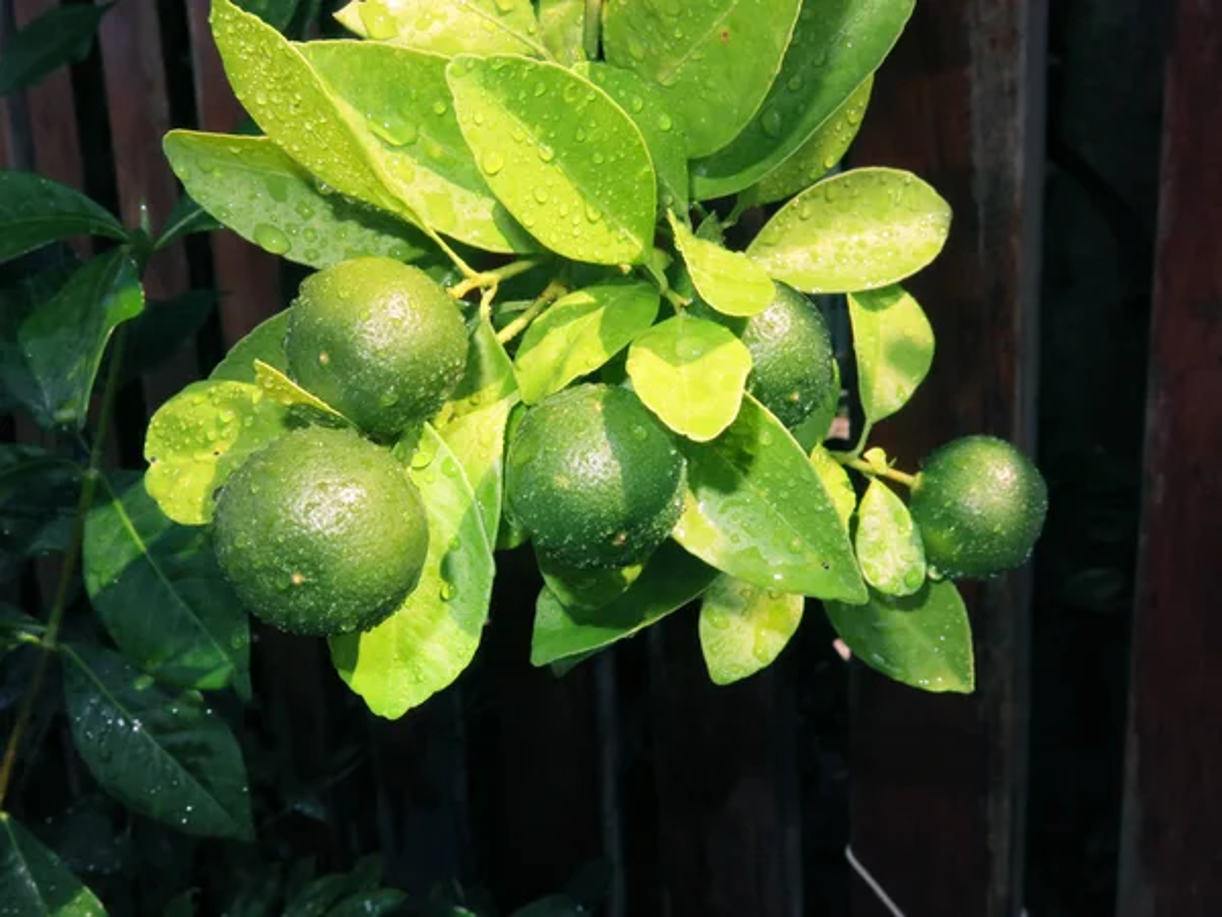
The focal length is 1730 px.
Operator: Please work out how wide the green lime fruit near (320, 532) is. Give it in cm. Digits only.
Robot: 4.1
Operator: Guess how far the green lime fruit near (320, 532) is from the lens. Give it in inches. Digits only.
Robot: 13.1
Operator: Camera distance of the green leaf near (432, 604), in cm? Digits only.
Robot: 34.5
